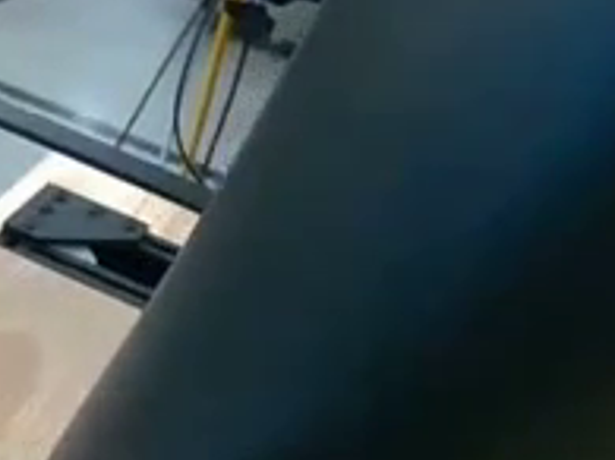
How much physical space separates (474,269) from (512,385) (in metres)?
0.012

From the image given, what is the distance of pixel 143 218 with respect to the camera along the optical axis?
1.897 feet

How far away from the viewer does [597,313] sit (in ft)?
0.323

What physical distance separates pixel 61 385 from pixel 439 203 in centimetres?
12.9

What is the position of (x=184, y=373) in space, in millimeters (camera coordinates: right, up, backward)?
(-14, -16, -113)

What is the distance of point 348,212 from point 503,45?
0.067ft

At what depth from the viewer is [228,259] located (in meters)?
0.112

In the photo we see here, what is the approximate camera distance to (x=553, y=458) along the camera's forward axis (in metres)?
0.105

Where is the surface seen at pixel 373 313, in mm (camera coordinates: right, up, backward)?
(6, -8, -103)

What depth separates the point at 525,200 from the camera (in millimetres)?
96

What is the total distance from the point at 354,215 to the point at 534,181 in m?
0.017

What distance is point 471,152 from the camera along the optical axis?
0.319 feet

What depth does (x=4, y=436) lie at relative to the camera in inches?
7.25

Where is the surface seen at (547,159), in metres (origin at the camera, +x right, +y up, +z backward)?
(0.020, 0.006, -0.095)

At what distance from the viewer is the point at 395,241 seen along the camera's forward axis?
101 mm

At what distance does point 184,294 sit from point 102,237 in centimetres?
42.2

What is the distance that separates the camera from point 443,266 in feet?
0.327
